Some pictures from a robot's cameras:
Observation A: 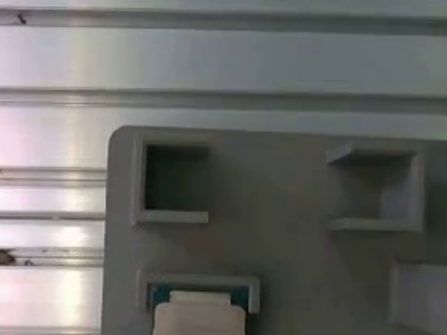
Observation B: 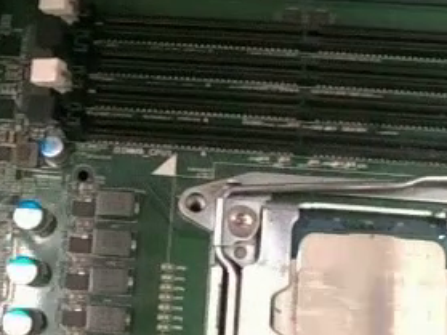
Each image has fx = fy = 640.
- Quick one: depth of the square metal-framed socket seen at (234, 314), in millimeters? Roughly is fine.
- 168 mm.
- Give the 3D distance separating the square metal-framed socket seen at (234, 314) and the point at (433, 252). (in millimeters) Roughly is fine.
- Looks like 55 mm.
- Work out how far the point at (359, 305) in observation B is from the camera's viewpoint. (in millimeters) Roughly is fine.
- 167 mm.
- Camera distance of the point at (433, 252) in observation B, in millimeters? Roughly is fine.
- 172 mm, roughly.
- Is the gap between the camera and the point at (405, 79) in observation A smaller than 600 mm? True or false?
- true
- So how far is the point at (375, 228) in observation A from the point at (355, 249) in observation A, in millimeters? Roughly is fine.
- About 40 mm apart.
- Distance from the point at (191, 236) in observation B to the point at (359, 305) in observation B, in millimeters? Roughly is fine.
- That's roughly 49 mm.
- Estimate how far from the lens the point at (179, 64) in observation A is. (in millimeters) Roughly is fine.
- About 324 mm from the camera.
